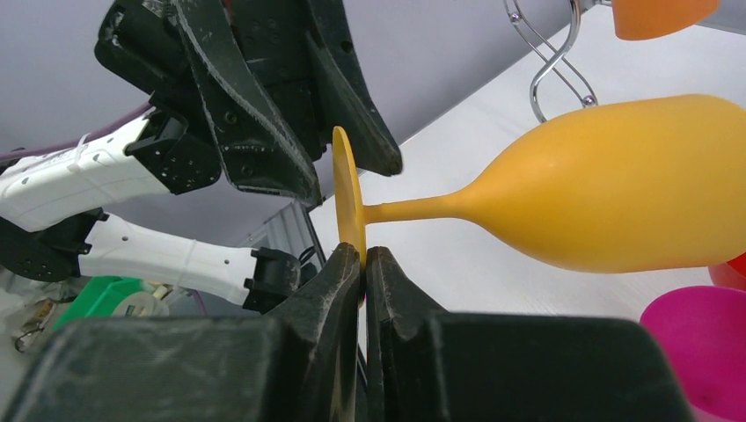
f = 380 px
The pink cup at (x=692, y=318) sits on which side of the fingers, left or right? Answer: Right
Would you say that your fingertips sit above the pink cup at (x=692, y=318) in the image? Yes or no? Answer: Yes
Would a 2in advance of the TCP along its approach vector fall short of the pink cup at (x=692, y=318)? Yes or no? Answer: No
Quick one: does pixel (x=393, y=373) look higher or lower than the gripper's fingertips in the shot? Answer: Lower
